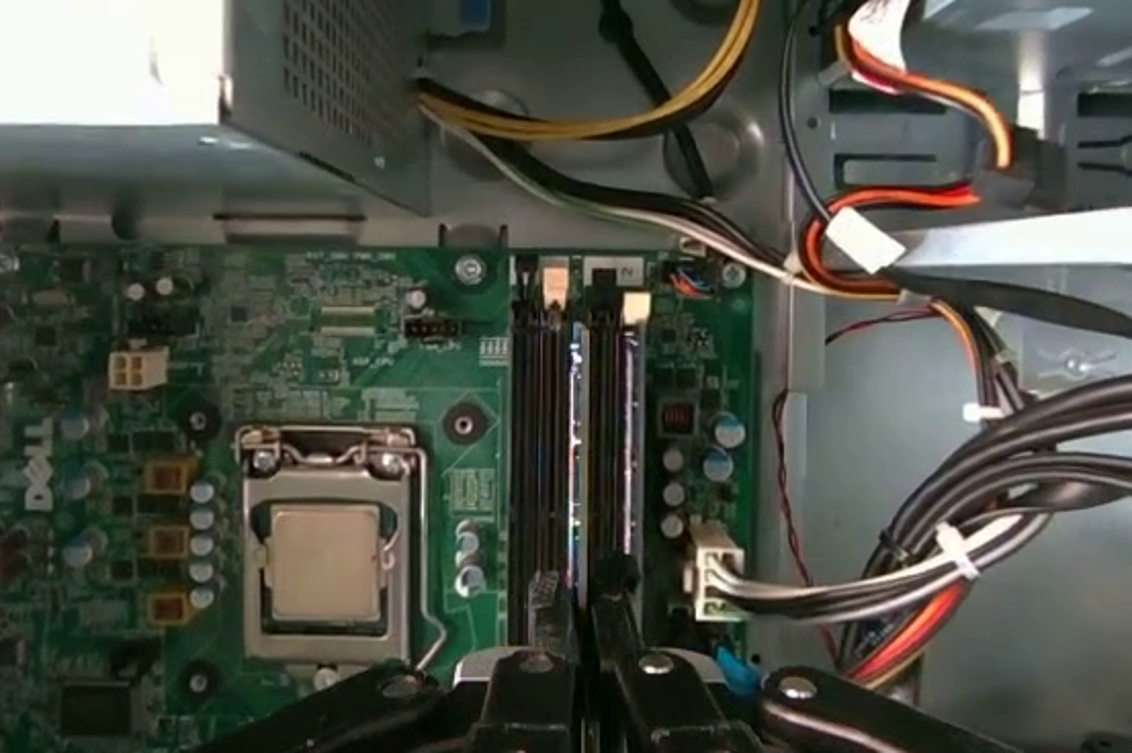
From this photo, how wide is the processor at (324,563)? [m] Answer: Approx. 0.03 m
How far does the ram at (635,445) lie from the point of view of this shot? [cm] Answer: Approx. 20 cm
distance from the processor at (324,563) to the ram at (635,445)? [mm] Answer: Approx. 92 mm
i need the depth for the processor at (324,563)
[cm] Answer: Approx. 22 cm
